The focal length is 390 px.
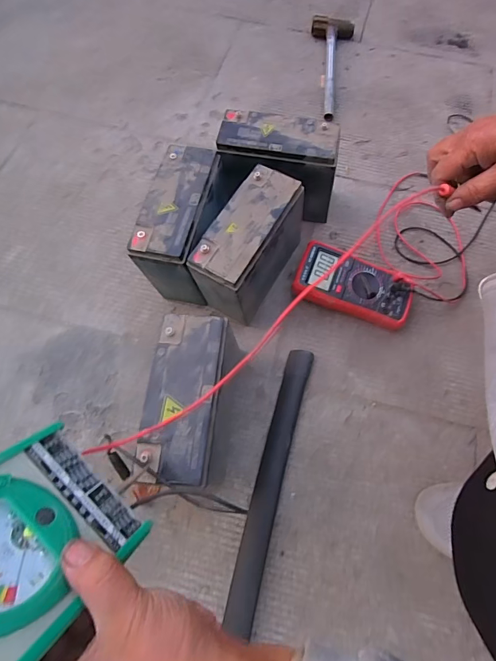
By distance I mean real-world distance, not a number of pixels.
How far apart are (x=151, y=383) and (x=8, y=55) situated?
0.845 meters

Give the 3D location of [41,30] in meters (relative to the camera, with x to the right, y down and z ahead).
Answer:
(-0.452, -0.677, 0.852)

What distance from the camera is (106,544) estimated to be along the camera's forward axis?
30.1 centimetres

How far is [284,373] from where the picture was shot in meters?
0.610

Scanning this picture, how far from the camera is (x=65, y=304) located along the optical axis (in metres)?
0.669

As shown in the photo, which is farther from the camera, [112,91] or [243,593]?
[112,91]

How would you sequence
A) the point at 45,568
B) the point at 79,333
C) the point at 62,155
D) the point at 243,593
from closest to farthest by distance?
1. the point at 45,568
2. the point at 243,593
3. the point at 79,333
4. the point at 62,155

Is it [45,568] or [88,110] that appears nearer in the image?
[45,568]

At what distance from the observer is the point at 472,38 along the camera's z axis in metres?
0.781

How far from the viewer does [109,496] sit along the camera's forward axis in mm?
325

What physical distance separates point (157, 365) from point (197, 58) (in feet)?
2.426

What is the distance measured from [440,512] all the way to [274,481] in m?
0.213

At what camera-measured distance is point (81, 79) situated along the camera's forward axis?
82.0 cm

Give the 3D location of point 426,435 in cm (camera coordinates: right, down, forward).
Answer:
(26.2, 14.4, 55.9)

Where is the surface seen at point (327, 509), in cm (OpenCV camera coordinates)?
(11.3, 22.7, 55.1)

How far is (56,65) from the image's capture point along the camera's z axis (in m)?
0.828

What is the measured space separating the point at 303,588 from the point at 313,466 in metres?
0.135

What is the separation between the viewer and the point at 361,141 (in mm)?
711

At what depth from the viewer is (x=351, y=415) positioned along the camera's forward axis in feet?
1.889

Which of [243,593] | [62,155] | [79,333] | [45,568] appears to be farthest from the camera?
[62,155]

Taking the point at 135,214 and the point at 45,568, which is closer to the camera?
the point at 45,568

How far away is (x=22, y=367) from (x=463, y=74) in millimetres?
1024

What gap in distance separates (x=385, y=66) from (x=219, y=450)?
33.29 inches
